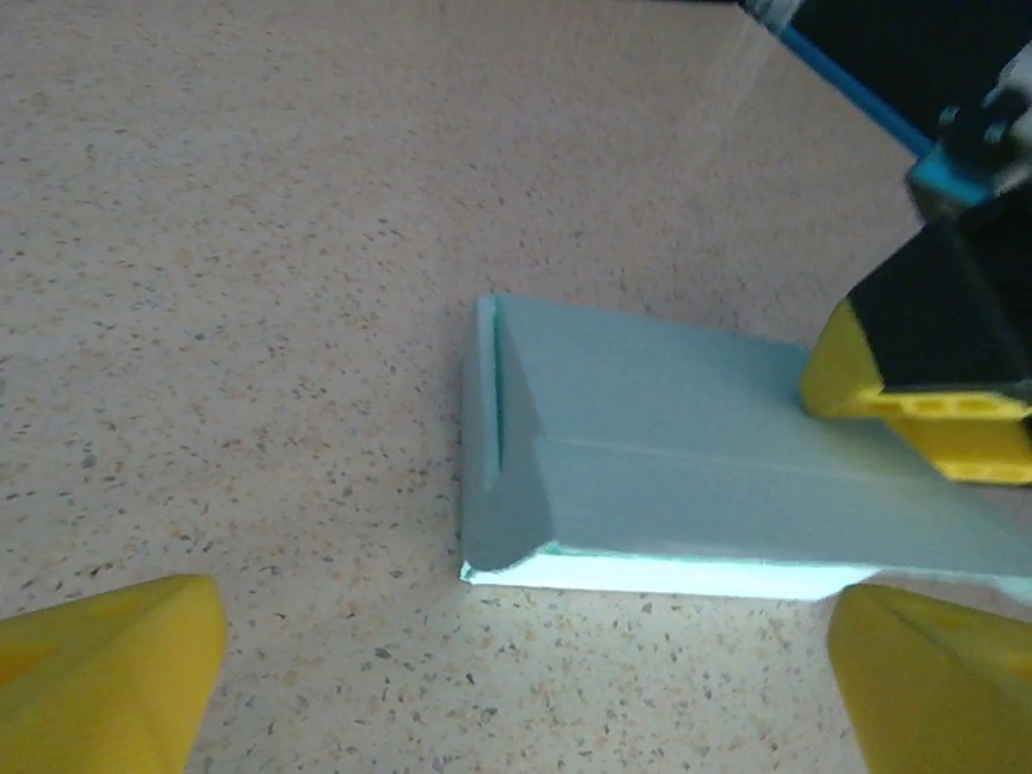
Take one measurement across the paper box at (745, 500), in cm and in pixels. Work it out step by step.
Physical size ≈ 10.3 cm
Opposite edges: (741, 595), (754, 337)
Size in pixels = sqrt((754 - 741)^2 + (595 - 337)^2) = 258 px
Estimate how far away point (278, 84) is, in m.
0.36
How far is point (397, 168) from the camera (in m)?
0.35
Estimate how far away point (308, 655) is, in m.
0.19
